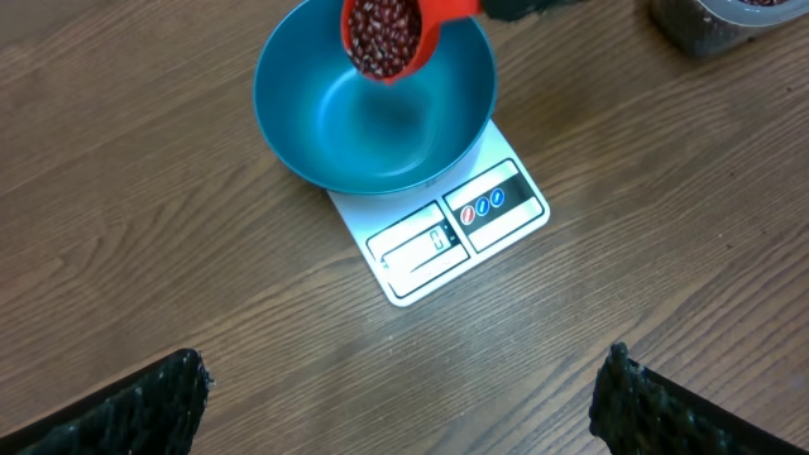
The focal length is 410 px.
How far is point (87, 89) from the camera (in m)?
0.414
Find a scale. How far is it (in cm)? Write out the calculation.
Position in the image: (427, 229)
Edges: (362, 253), (520, 163)
Size in pixels = sqrt((520 - 362)**2 + (253 - 163)**2) = 182 px
True size ~ 15.1 cm
Distance from the camera = focal length * true size / size in pixels = 410 * 15.1 / 182 = 34.0 cm
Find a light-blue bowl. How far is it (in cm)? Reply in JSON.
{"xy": [369, 137], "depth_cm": 34.0}
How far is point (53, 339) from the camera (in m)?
0.351
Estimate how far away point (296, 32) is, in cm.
30.3
